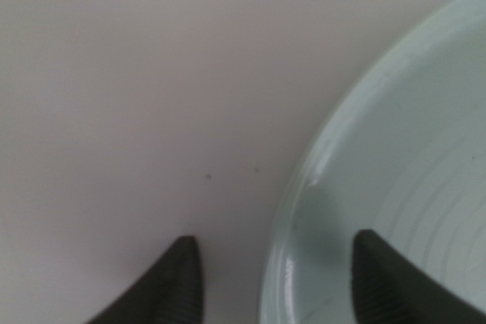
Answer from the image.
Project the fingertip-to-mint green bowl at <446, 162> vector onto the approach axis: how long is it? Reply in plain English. Approximately 1.9 centimeters.
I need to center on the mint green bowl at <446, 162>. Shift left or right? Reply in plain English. Confirmed: right.
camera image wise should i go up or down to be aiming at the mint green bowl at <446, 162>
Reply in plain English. Move the hand up.
